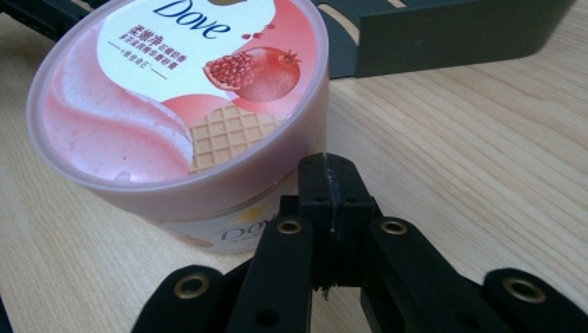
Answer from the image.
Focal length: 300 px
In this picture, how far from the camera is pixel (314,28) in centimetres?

Approximately 9cm.

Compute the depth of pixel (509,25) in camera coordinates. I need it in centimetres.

That's 15cm.

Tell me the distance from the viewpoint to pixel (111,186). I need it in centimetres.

Somewhere near 7cm.

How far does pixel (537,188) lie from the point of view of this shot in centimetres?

Its depth is about 13cm.

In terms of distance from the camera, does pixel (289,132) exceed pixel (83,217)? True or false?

false

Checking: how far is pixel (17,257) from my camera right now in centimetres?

Around 14cm.

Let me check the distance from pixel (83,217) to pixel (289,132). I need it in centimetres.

They're about 13cm apart.

